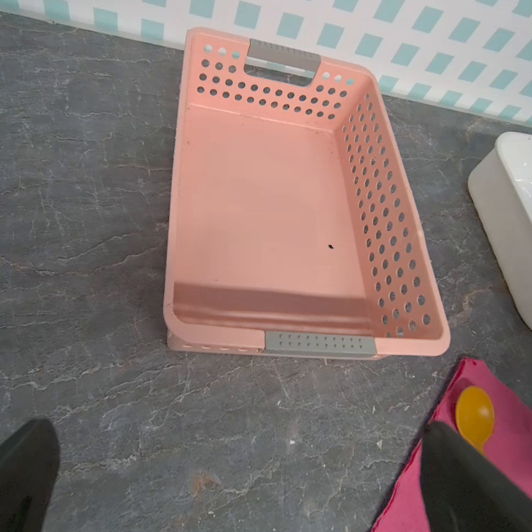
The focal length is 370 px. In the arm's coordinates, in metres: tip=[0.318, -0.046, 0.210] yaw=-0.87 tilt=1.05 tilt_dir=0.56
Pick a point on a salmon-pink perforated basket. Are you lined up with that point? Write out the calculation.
Salmon-pink perforated basket: at (300, 263)
Where the gripper would land, going straight down: (162, 471)
Error right in the picture ≈ 0.119 m
Error up in the picture ≈ 0.165 m
Picture right, in the arm's axes = (cos(yaw), sin(yaw)) = (cos(-0.87), sin(-0.87)) = (0.645, -0.764)
Picture up, in the arm's axes = (-sin(yaw), cos(yaw)) = (0.764, 0.645)
Move = error right · picture right + error up · picture up = 0.119 · (0.645, -0.764) + 0.165 · (0.764, 0.645) = (0.203, 0.016) m
Goal = tip + move = (0.318, -0.046) + (0.203, 0.016) = (0.521, -0.030) m
Distance to move = √(0.203² + 0.016²) = 0.204 m
Lined up (within 0.02 m)? 0.204 ≥ 0.02, so no
